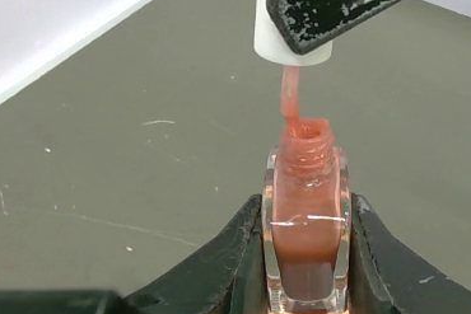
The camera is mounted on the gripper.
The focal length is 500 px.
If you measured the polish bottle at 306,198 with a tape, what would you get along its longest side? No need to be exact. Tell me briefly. Roughly 2 inches.
